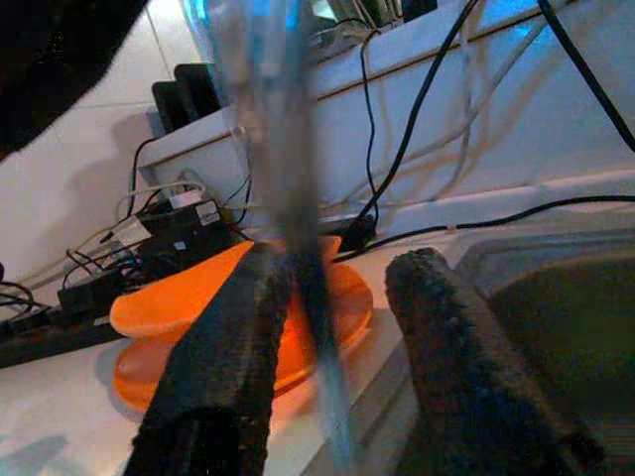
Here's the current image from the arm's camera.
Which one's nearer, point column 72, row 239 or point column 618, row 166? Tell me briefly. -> Point column 618, row 166 sits closer.
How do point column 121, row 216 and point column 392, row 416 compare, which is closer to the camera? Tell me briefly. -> Point column 392, row 416 is nearer the lens.
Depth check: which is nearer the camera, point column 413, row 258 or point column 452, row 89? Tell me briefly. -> Point column 413, row 258, by the look of it.
